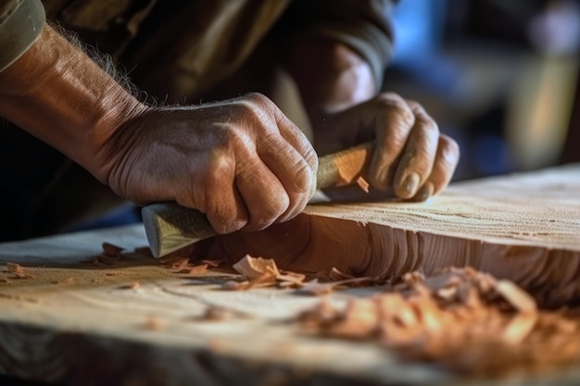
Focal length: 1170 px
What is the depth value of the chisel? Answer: About 62.0 centimetres
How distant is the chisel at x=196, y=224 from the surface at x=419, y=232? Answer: About 11.7 centimetres
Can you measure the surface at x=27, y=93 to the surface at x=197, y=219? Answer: About 11.3 centimetres
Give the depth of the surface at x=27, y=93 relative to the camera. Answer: About 62.4 centimetres
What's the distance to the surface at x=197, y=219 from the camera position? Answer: About 62.0 centimetres
